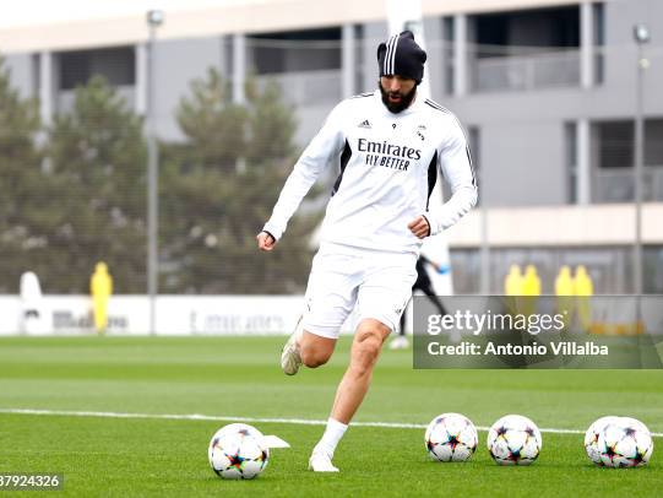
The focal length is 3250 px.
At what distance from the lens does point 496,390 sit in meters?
35.3

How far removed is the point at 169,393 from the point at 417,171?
16.6m

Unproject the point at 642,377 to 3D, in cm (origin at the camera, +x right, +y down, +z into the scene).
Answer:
(395, 162, 4126)

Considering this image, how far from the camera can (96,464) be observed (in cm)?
1940

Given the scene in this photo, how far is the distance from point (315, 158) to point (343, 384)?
4.66 feet

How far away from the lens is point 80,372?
145 ft

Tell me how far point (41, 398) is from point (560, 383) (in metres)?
7.49

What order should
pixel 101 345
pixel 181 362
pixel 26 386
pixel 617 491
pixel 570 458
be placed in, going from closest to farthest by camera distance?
pixel 617 491 → pixel 570 458 → pixel 26 386 → pixel 181 362 → pixel 101 345

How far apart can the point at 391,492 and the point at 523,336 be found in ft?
58.7

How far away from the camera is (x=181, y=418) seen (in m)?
27.1

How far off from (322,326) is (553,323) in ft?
57.3

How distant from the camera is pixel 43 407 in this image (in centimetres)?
3040

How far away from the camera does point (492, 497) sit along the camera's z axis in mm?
15817

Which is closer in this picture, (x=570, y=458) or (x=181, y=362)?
(x=570, y=458)

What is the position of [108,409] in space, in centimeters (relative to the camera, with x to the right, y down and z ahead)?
(-205, 147, 2992)

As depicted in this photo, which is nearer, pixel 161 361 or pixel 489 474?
pixel 489 474

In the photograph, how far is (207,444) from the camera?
22.2 metres

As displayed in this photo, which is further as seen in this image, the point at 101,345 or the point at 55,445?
the point at 101,345

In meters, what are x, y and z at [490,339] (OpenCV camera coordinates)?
(1.78, 1.01, 36.34)

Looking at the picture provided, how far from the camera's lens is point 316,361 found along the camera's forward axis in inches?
746

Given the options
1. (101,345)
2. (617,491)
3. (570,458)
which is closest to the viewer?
(617,491)

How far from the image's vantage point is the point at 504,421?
755 inches

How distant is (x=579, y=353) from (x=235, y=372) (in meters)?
4.94
